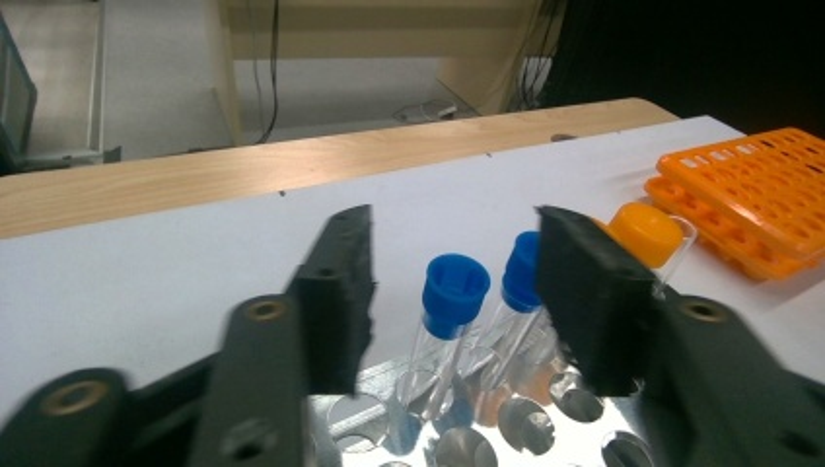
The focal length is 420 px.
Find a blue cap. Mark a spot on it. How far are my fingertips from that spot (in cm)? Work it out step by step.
Where the fingertips would meet: pixel (449, 240), depth ≈ 11.2 cm
Blue cap: pixel (456, 287), depth ≈ 11.2 cm
Forward = object depth - fingertip depth = 11.2 - 11.2 = 0.0 cm
Right of the fingertips ≈ 0.2 cm
Down from the fingertips ≈ 1.2 cm
Distance = sqrt(forward^2 + right^2 + down^2) = sqrt(0.0^2 + 0.2^2 + 1.2^2) = 1.2 cm
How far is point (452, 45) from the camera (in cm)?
169.8
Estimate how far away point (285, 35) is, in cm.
138.3
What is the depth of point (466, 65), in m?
2.099
